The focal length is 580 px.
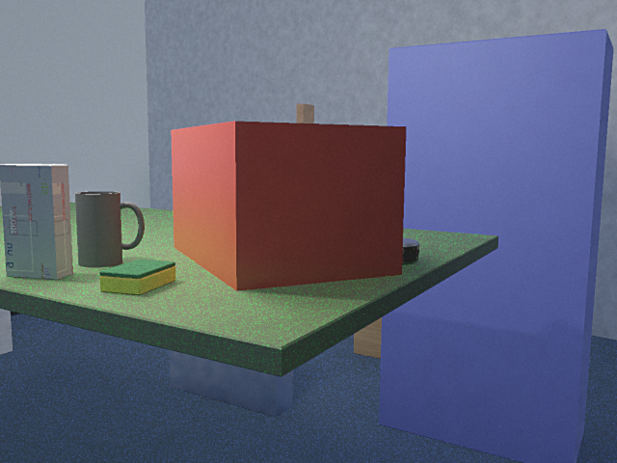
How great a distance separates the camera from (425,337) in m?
2.060

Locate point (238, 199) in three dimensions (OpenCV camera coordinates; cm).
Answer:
(-9.0, -4.2, 74.4)

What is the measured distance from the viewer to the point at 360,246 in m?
0.831

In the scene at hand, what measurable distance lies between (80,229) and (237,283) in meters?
0.308

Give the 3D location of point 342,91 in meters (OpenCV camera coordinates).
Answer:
(0.254, -1.040, 4.278)

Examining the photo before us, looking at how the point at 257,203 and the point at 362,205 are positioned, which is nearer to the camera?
the point at 257,203

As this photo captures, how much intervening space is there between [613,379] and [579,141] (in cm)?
145.6

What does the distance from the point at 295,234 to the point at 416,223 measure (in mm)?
1306

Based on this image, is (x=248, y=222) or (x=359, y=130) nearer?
(x=248, y=222)

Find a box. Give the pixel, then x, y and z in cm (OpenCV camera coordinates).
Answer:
(37,220), at (-38.1, -1.6, 81.0)

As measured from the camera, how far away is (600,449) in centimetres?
202.6

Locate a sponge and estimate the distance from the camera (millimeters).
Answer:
[137, 277], 726 millimeters

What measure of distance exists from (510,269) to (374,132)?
1234 mm

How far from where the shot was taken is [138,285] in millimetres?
728

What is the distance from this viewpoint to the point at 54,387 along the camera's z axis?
2521 mm

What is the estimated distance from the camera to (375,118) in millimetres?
4117

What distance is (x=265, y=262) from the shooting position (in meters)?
0.771

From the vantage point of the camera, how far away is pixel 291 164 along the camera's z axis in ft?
2.524
